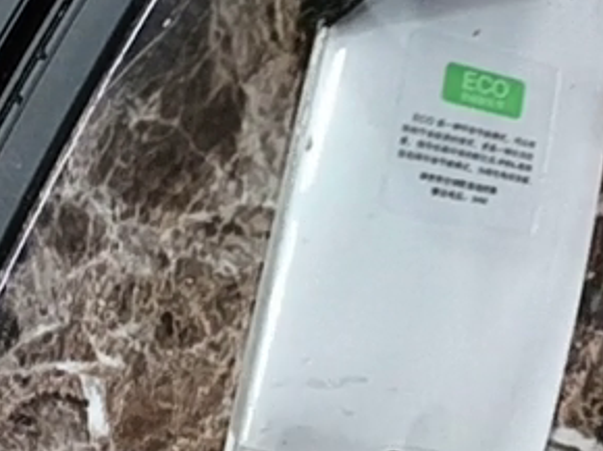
What's the 3D distance the spot at pixel 279,88 to the spot at pixel 246,219? No need to be exact. ~1 inch
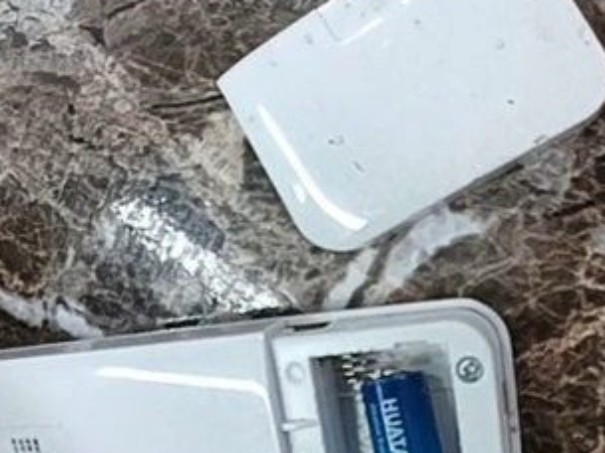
What's the 3D distance the spot at pixel 323,138 to the spot at pixel 130,239? No need to be exact. ~2 inches
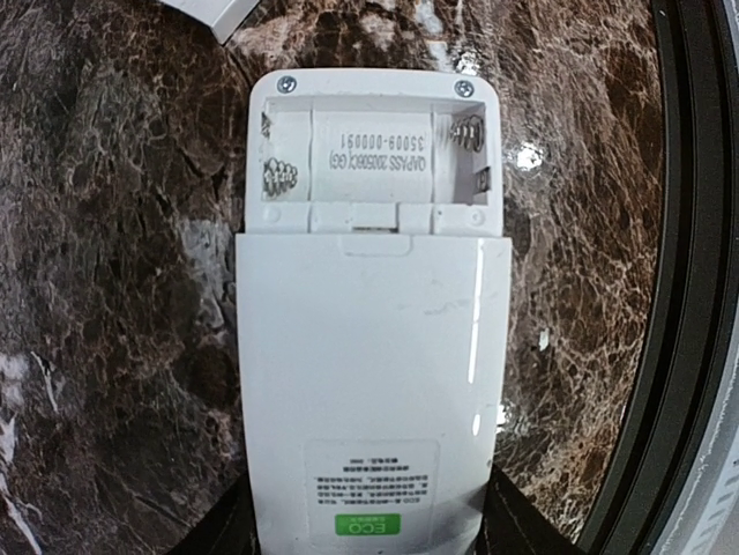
What's the 3D distance the spot at pixel 613,290 to the spot at pixel 139,44? No need to be exact. ~6 inches
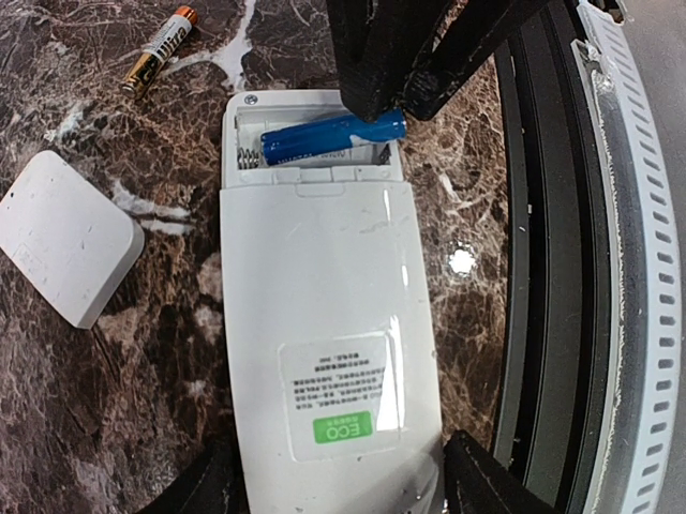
What's the 3D distance the spot at pixel 399,353 to the spot at pixel 234,18? No need to be exact. ~6 inches
